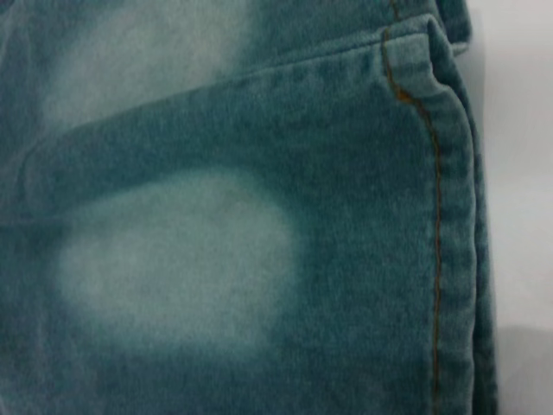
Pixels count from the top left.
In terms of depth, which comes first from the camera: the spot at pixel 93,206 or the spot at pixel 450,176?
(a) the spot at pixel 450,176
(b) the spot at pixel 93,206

(a) the spot at pixel 450,176

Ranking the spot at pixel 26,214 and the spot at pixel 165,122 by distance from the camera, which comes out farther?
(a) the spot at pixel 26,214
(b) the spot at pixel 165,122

(a) the spot at pixel 26,214

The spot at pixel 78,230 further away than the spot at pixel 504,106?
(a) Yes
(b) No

(a) Yes

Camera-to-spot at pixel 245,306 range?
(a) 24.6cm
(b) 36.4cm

(a) 24.6cm

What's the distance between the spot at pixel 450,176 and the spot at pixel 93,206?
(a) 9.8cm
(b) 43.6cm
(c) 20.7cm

(c) 20.7cm

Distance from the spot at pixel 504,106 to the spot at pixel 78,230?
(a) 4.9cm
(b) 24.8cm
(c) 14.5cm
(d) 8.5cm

(b) 24.8cm

